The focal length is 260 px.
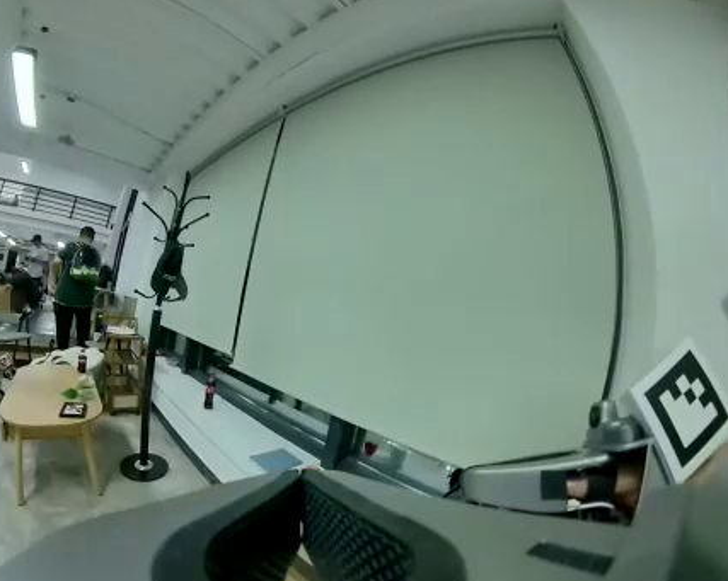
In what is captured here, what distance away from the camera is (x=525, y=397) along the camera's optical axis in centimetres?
72.9

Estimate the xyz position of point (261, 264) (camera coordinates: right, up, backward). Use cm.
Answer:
(-60.0, 16.9, -147.5)

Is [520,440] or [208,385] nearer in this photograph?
[520,440]

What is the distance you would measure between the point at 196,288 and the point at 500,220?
2.078 metres

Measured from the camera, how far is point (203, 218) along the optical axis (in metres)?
2.073

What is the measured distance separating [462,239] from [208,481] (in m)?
1.770

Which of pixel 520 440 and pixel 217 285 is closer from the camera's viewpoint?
pixel 520 440

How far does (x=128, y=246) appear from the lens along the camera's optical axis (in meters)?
3.120

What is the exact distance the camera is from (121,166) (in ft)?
8.453

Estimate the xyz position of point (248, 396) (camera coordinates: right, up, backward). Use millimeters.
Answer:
(-811, -743, -1592)

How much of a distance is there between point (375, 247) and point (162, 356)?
2.541m

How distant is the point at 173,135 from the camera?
2293mm

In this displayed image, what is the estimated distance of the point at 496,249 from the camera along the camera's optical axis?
888mm

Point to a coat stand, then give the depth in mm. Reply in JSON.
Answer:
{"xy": [154, 362], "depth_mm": 1042}

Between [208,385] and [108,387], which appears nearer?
[208,385]

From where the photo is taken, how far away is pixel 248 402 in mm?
1488

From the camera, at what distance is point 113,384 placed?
165.3cm

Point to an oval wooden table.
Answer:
(52, 404)

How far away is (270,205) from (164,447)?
182.3 cm
